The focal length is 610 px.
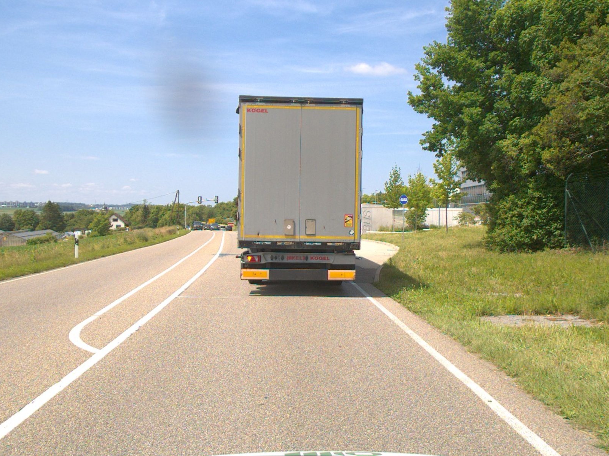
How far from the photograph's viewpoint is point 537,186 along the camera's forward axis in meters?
21.8

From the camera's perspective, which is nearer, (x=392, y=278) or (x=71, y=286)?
(x=71, y=286)

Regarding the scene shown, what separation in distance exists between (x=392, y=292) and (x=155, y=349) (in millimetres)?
7231

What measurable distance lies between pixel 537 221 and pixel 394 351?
16390mm

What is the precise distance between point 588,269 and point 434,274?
12.5ft

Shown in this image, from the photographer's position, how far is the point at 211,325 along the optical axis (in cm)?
904

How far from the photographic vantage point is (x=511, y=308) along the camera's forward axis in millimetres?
11249

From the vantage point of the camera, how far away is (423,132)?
24.8m

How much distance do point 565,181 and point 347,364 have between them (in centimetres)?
1776

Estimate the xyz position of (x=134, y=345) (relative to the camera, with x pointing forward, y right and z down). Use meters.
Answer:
(7.47, -2.06, 1.37)

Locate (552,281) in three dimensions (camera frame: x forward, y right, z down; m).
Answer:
(14.75, 5.93, 1.23)

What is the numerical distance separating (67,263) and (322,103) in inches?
576

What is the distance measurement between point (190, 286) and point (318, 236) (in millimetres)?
3739

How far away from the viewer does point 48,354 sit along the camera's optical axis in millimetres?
7022

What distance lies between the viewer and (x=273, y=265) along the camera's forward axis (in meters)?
13.4

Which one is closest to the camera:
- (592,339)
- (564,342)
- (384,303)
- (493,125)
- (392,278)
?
(564,342)

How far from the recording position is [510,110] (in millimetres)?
22298

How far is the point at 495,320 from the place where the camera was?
31.0 feet

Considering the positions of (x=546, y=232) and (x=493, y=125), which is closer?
(x=546, y=232)

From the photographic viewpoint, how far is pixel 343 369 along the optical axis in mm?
6244

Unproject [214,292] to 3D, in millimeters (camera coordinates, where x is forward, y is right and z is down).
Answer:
(13110, -1920, 1307)

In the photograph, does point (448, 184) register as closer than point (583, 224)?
No

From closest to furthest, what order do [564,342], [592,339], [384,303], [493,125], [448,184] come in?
[564,342]
[592,339]
[384,303]
[493,125]
[448,184]
